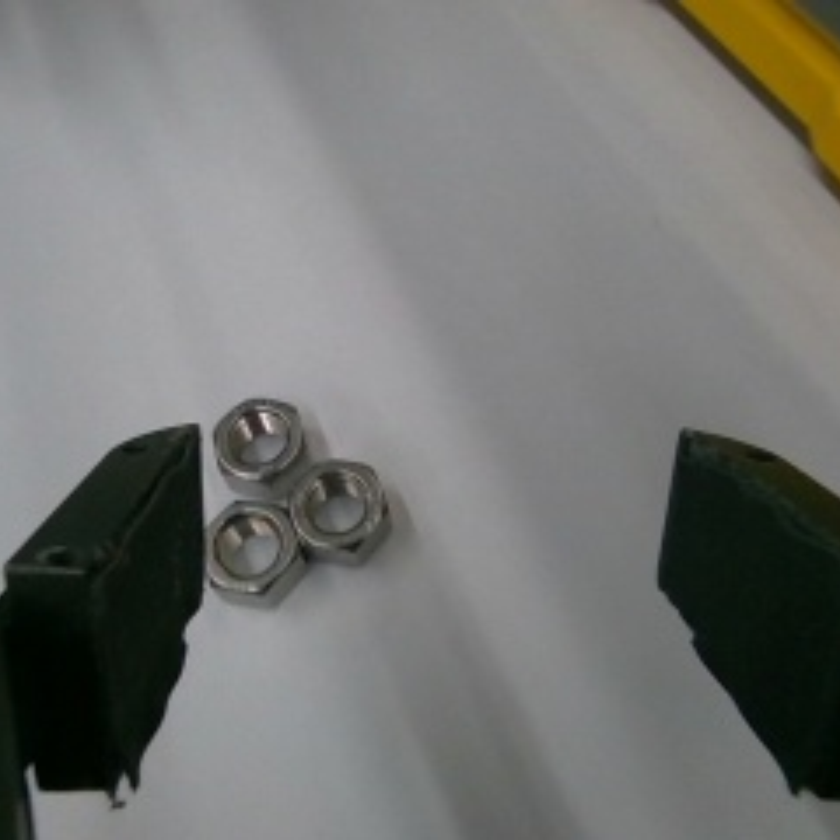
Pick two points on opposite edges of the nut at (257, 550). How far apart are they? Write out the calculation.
True size ~ 2.2 cm
Opposite edges: (257, 502), (257, 603)
Apparent size = 603 - 502 = 101 px
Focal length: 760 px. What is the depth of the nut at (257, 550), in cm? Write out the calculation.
Distance = focal length * true size / apparent size = 760 * 2.2 / 101 = 16.6 cm
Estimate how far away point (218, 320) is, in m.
0.213
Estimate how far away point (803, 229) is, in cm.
20.7
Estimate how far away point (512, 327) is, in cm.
20.2
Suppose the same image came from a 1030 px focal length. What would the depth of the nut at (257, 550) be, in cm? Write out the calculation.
Distance = focal length * true size / apparent size = 1030 * 2.2 / 101 = 22.4 cm
